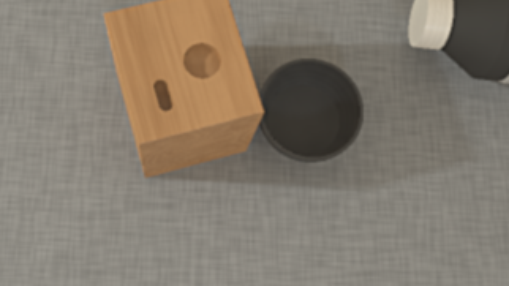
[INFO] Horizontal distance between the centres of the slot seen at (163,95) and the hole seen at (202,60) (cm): 2.3
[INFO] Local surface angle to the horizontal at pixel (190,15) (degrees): 0
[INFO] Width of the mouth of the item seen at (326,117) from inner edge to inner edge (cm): 5.2
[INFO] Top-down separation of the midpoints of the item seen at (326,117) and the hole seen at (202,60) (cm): 5.9
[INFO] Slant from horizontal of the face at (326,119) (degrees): 0
